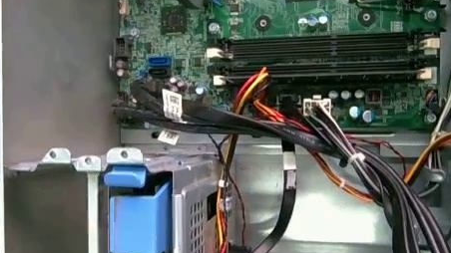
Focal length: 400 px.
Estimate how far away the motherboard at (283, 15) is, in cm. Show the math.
True span ≈ 24.4 cm
Opposite edges: (120, 15), (443, 15)
Apparent span = 443 - 120 = 323 px
Depth = focal length * true span / apparent span = 400 * 24.4 / 323 = 30.2 cm
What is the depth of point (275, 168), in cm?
31.7
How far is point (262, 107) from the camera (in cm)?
25.8
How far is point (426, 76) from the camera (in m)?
0.26
